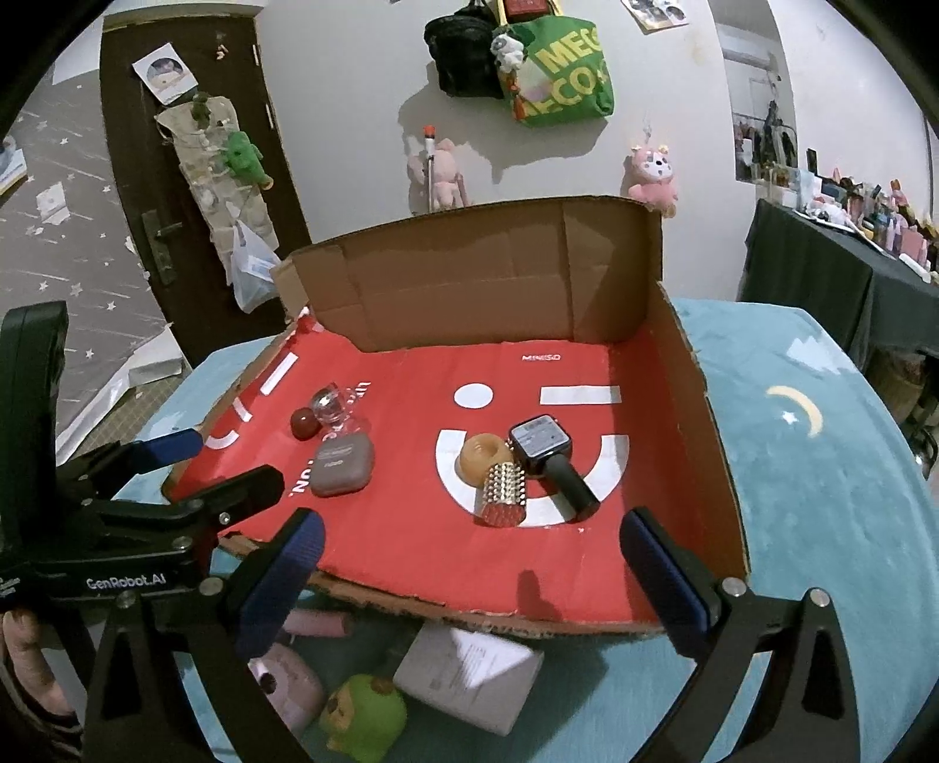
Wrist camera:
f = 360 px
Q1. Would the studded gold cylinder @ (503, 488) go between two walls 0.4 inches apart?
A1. nope

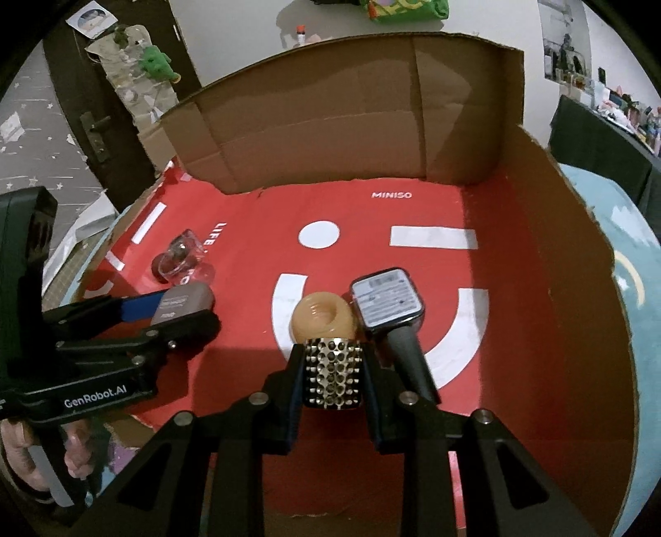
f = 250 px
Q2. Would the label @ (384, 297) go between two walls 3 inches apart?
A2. yep

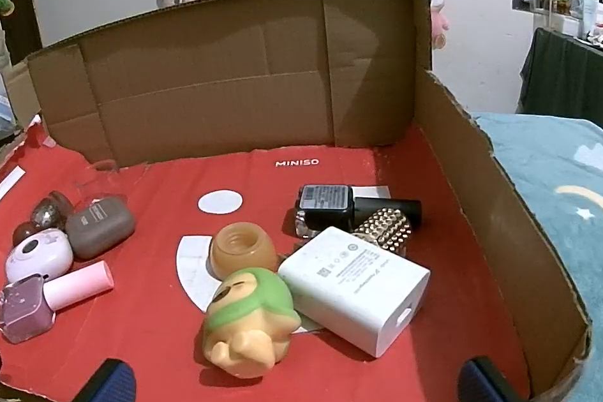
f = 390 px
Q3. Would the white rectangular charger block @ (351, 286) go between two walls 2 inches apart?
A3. nope

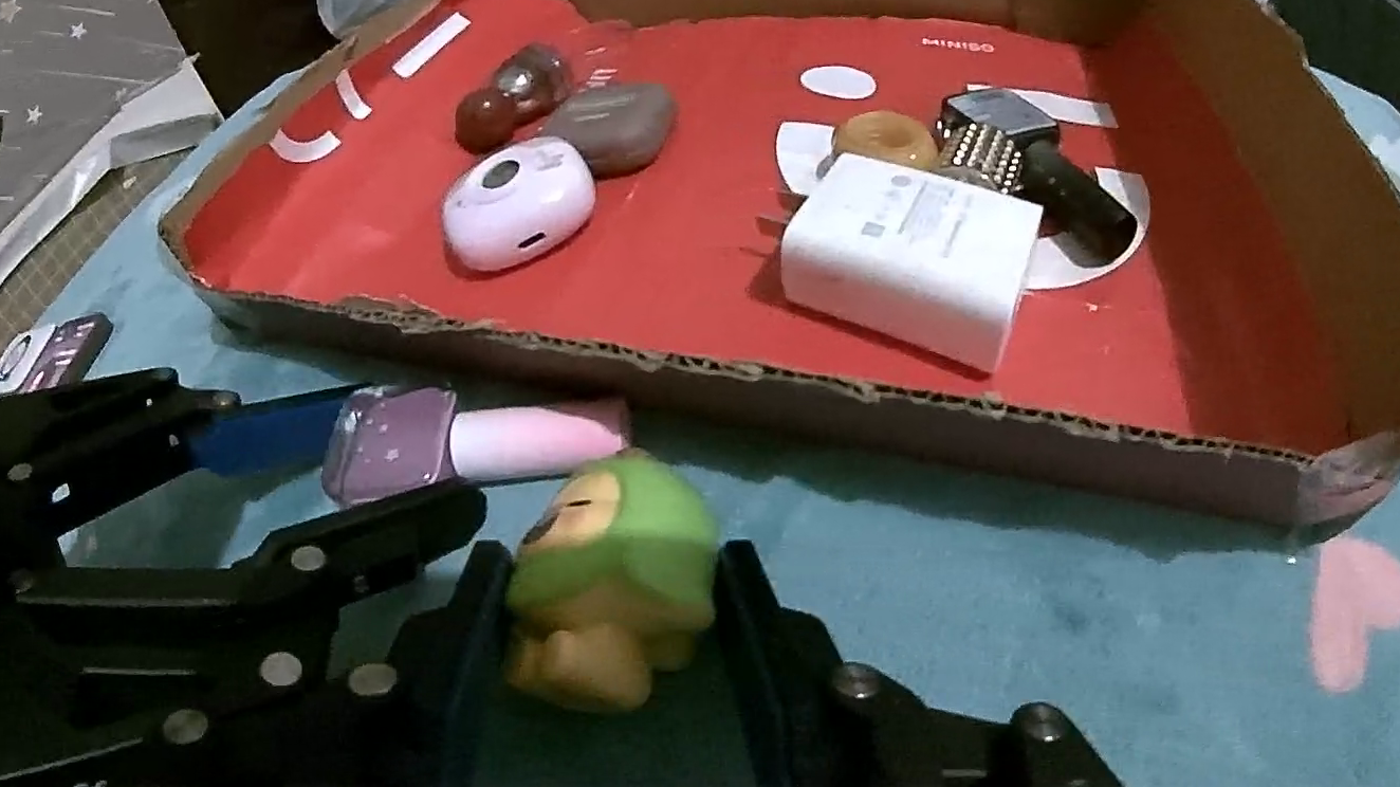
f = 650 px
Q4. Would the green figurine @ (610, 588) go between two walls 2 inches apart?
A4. yep

